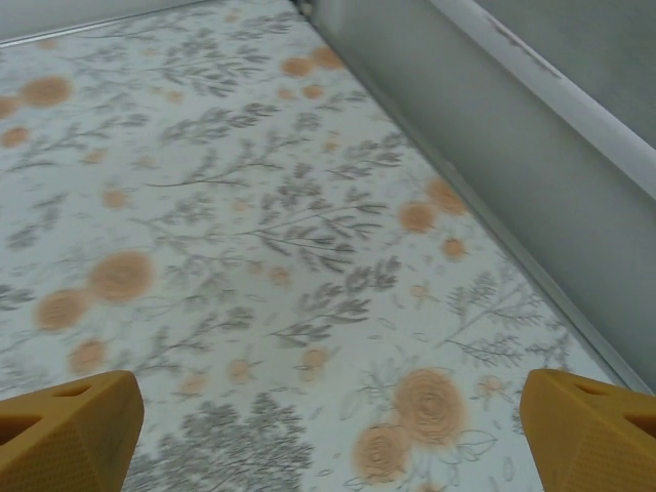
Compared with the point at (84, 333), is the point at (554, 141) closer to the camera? Nope.
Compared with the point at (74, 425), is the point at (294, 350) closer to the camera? Nope.
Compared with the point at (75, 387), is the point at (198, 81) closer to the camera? Nope.
